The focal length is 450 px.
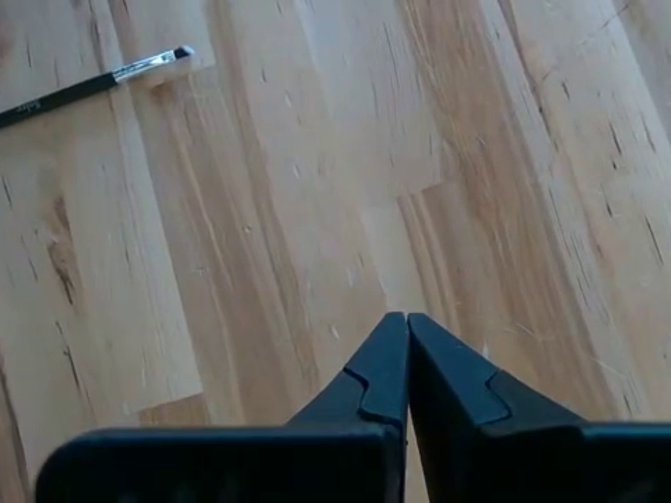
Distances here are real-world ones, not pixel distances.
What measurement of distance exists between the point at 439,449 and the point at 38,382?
0.208m

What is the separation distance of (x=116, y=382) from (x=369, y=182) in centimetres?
14.4

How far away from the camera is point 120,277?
0.213 m

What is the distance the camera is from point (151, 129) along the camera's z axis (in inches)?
8.62

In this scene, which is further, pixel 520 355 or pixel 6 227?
pixel 6 227

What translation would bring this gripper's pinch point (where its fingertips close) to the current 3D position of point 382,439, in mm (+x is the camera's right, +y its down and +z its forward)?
(-15, -4, -74)

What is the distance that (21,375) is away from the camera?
0.709ft

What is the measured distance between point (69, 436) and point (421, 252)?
177 millimetres

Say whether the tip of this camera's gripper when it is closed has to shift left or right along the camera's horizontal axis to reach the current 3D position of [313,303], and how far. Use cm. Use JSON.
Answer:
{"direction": "left", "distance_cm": 2.7}

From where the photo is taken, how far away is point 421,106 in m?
0.199

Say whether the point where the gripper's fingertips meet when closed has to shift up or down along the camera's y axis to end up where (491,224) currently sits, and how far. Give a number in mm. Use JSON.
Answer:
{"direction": "up", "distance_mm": 30}

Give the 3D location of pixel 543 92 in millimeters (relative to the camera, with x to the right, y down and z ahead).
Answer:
(91, -69, 191)

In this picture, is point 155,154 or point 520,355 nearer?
point 520,355

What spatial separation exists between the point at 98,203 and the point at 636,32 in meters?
0.255

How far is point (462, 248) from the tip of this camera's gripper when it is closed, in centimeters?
9.1

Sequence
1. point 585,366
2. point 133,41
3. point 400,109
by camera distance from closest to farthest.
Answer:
point 585,366, point 400,109, point 133,41

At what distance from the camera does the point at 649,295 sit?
175 mm

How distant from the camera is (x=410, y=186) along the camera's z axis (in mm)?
196

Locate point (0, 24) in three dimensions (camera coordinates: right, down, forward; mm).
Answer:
(-168, -114, 238)

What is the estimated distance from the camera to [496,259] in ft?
0.613

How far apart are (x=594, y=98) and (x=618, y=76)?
0.014 metres

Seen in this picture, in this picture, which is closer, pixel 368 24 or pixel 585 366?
pixel 585 366

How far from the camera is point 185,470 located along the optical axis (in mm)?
35

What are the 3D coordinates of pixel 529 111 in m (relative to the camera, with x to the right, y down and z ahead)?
(0.084, -0.061, 0.191)

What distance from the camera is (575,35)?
191 millimetres

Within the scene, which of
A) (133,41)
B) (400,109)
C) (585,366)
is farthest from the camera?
(133,41)

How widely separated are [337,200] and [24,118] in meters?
0.161
